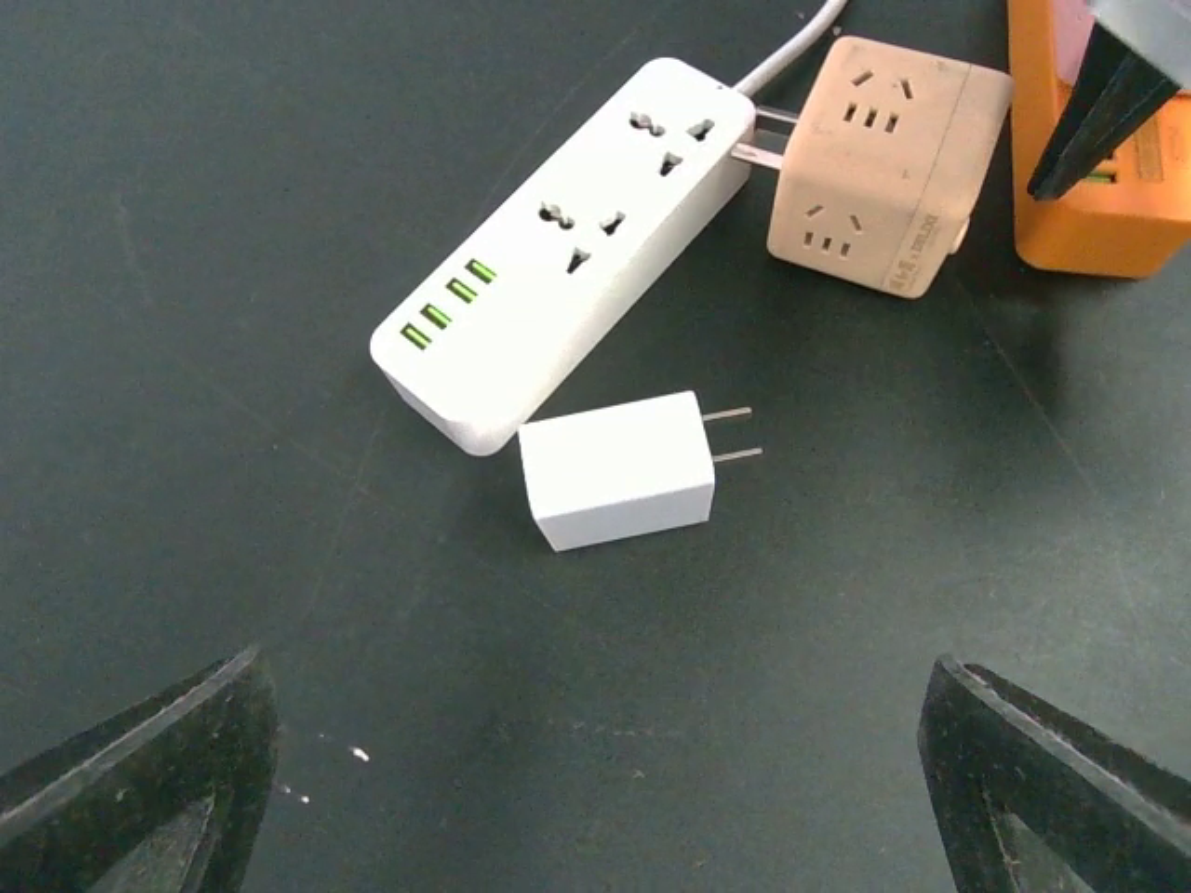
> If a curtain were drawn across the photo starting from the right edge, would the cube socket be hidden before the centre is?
Yes.
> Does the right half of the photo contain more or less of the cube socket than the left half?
More.
